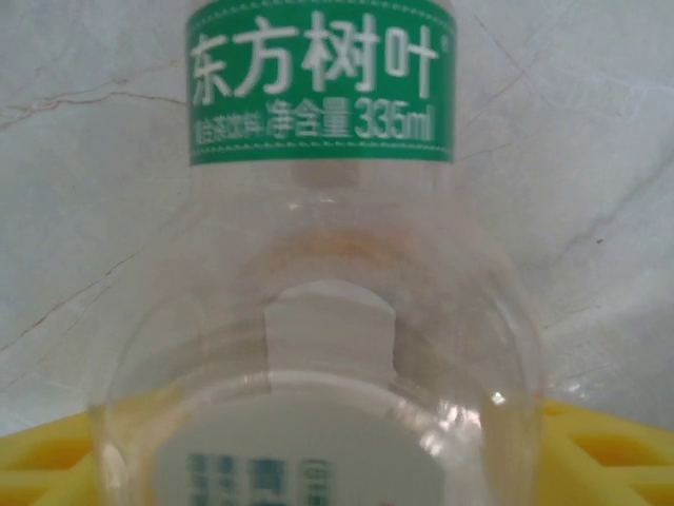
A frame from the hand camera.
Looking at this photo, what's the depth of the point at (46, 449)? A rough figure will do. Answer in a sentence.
That's 3 inches.
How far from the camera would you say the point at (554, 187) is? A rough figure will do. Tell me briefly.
4 inches or so.
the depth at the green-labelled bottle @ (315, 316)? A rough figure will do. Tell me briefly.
Approximately 4 inches.
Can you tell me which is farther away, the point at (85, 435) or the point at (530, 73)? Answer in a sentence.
I'd go with the point at (530, 73).
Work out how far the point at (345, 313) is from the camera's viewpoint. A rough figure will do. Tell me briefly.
Around 4 inches.
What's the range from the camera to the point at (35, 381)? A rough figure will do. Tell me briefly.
4 inches.
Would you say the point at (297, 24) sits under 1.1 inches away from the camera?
No.
